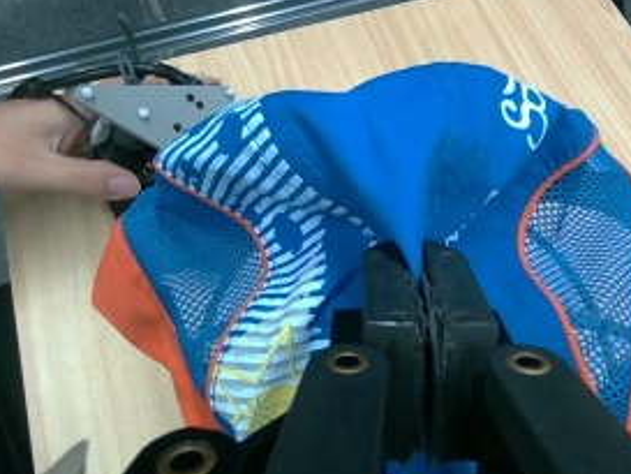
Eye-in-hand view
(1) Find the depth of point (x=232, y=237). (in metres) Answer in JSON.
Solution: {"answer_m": 0.135}
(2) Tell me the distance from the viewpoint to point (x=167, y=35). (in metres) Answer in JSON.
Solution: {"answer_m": 1.232}
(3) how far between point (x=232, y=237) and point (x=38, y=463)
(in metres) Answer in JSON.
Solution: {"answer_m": 0.307}
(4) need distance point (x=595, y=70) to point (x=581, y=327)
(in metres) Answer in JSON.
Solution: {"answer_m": 0.445}
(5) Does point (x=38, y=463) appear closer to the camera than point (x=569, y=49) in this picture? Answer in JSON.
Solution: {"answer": true}
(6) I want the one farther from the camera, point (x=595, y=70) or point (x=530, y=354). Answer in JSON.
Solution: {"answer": "point (x=595, y=70)"}
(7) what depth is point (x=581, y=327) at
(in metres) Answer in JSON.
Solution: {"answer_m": 0.115}
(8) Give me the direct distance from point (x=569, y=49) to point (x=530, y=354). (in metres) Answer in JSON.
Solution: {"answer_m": 0.503}
